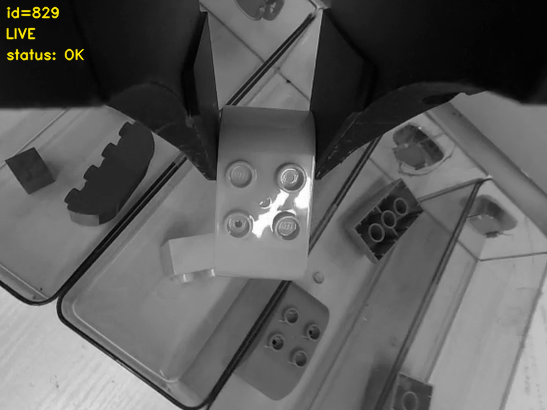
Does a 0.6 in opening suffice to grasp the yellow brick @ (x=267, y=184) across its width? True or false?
false
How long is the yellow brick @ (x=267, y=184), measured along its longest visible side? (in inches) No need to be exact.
2 in
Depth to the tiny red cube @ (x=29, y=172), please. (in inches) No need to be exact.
8 in
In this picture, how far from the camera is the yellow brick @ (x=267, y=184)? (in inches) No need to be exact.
5 in
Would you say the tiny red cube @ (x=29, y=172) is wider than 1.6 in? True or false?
false
